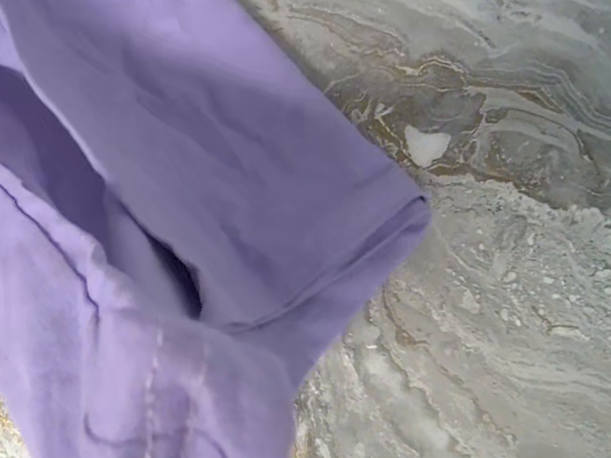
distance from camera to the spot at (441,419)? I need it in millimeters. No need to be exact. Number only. 312
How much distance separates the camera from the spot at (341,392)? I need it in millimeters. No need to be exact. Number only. 313
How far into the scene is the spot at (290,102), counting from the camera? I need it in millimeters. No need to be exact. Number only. 323
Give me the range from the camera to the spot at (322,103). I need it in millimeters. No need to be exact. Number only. 323
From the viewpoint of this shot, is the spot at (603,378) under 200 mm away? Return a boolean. False
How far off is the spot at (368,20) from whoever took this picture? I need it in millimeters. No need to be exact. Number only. 335
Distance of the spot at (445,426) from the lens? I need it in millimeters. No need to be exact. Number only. 312
